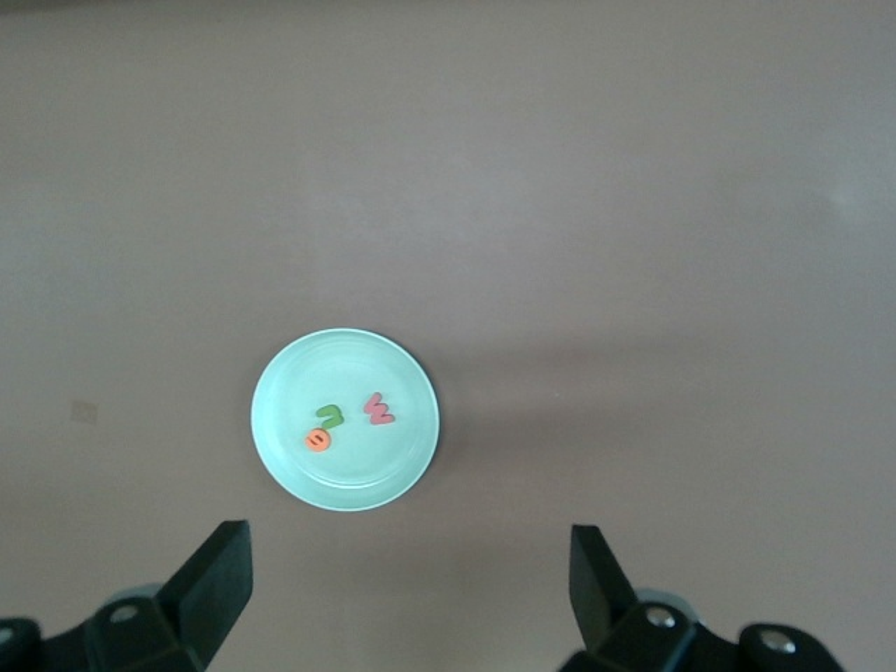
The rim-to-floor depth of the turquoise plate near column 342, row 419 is 1.9 cm.
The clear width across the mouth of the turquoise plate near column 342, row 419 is 18.6 cm.
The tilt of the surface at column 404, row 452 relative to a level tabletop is 22°.
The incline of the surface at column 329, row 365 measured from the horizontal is 3°.
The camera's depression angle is 83°.
